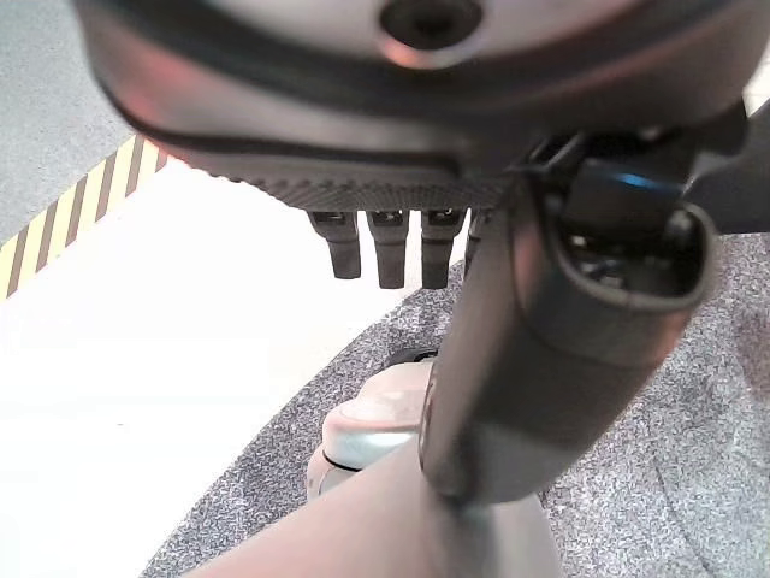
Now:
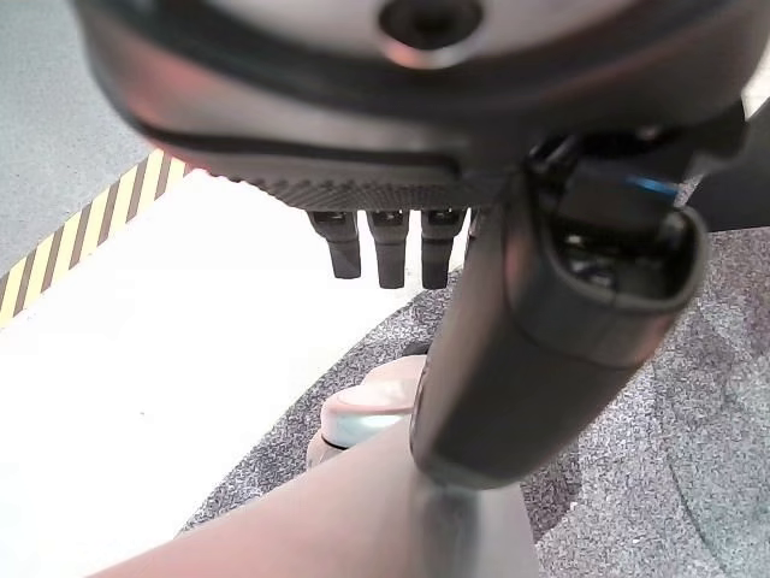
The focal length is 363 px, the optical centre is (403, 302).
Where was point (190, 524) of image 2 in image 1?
[174, 536]
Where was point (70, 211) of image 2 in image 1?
[35, 209]
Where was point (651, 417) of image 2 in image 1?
[639, 420]
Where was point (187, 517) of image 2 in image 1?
[171, 529]
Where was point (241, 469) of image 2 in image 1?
[225, 479]
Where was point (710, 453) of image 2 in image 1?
[695, 455]
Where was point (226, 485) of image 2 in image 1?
[211, 496]
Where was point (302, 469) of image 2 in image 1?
[290, 479]
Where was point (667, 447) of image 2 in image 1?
[653, 450]
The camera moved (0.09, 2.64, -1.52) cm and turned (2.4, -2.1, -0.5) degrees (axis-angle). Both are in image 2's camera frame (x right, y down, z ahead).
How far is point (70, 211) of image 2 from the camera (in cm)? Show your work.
In image 1: (35, 209)
Lens distortion: small
Without the rotation = (35, 209) rotated by (-2.4, 2.1, 0.5) degrees = (65, 225)
Shift in y = 225 − 211 = 14 px
Pixels from centre = 225 − 302 = -77 px
Depth = (focal length × move down − pixels from centre × move ahead) / shift = (363 × 2.64 − (-77) × (-1.52)) / 14 = (958.32 − 117.04) / 14 = 841.28 / 14 = 60.1 cm
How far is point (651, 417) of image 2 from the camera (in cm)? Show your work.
In image 1: (639, 420)
Lens distortion: small
Without the rotation = (639, 420) rotated by (-2.4, 2.1, 0.5) degrees = (661, 443)
Shift in y = 443 − 417 = 26 px
Pixels from centre = 443 − 302 = 141 px
Depth = (focal length × move down − pixels from centre × move ahead) / shift = (363 × 2.64 − 141 × (-1.52)) / 26 = (958.32 − (-214.32)) / 26 = 1172.64 / 26 = 45.1 cm
